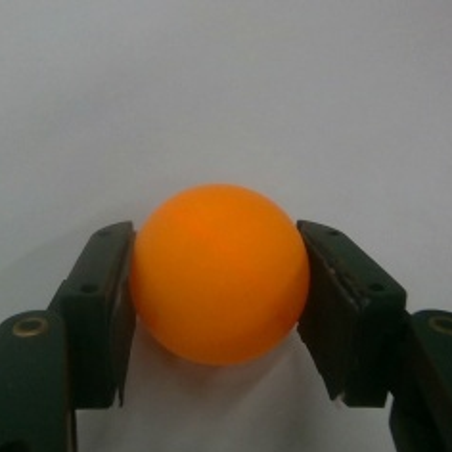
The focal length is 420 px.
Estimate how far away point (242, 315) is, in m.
0.07
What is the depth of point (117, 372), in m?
0.07
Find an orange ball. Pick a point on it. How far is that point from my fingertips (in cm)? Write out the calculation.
Where the fingertips would meet: pixel (210, 257), depth: about 11.4 cm
Orange ball: pixel (221, 263), depth: about 6.8 cm
Ahead = object depth - fingertip depth = 6.8 - 11.4 = -4.6 cm
Right of the fingertips: about -0.2 cm
Down from the fingertips: about -0.2 cm
Total distance = sqrt(ahead^2 + right^2 + down^2) = sqrt((-4.6)^2 + (-0.2)^2 + (-0.2)^2) = 4.6 cm
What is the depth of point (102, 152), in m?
0.14
